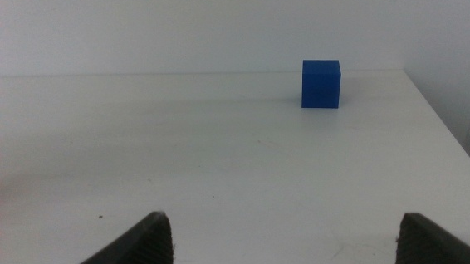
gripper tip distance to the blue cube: 0.398 m
